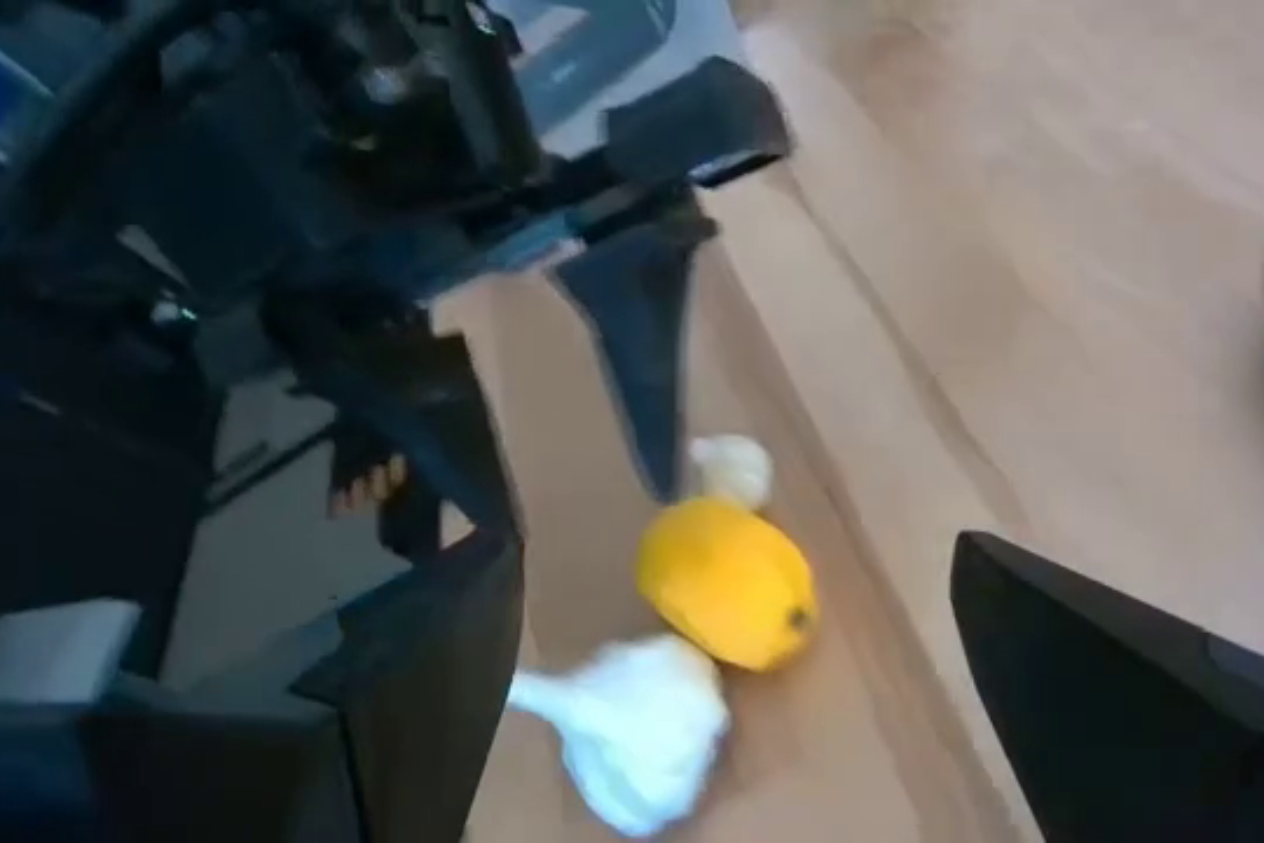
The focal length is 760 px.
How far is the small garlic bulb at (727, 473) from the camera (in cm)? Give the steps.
Actual size ≈ 2.8 cm
Opposite edges: (698, 473), (773, 473)
Size in pixels = 773 - 698 = 75 px
Depth = focal length × actual size / size in pixels = 760 × 2.8 / 75 = 28.4 cm
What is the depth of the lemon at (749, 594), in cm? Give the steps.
Actual size ≈ 6.1 cm
Opposite edges: (652, 527), (807, 635)
Size in pixels = √((807 - 652)² + (635 - 527)²) = 189 px
Depth = focal length × actual size / size in pixels = 760 × 6.1 / 189 = 24.5 cm
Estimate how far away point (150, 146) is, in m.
0.14
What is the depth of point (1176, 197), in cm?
27.1
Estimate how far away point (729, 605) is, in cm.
23.2
